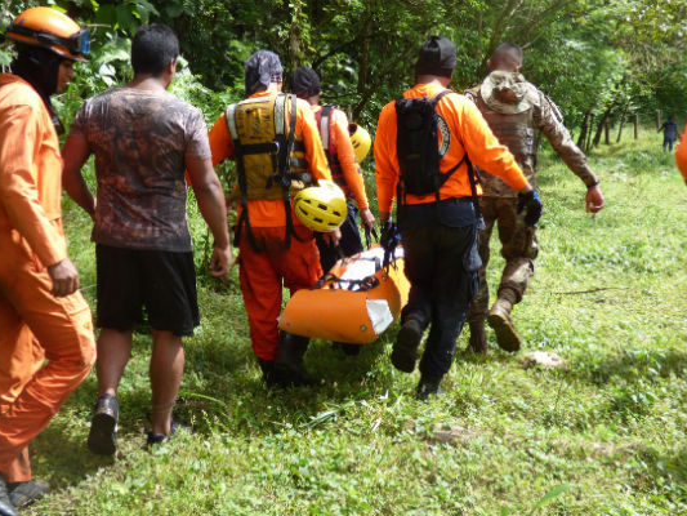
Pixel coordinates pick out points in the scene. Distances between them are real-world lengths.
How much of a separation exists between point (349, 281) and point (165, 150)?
1.67 metres

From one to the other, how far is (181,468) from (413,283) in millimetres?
2059

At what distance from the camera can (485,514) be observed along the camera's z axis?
338cm

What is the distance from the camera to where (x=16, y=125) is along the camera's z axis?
9.63ft

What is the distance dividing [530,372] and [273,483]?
103 inches

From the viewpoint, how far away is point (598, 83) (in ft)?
76.3

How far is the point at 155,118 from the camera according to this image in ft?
12.1

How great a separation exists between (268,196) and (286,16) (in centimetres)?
796

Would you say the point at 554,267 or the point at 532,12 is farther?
the point at 532,12

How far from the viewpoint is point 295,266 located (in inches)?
196

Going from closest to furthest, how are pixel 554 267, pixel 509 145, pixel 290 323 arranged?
pixel 290 323, pixel 509 145, pixel 554 267

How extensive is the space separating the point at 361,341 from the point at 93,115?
220cm

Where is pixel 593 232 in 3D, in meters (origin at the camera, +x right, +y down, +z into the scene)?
(4.34, -0.44, 11.94)

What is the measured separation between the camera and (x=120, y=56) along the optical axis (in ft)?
19.6

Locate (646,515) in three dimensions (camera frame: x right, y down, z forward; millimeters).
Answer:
(1479, 1256, 3365)

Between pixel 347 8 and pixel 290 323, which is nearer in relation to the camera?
pixel 290 323

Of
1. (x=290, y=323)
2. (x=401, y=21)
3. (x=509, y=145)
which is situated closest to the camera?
(x=290, y=323)

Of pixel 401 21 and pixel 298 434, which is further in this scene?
pixel 401 21

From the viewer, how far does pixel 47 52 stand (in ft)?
10.4

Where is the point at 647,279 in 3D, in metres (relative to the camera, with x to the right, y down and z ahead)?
(3.83, 0.27, 8.69)

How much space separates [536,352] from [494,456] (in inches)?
86.3

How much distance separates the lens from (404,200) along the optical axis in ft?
15.5

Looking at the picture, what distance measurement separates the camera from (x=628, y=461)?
389 centimetres
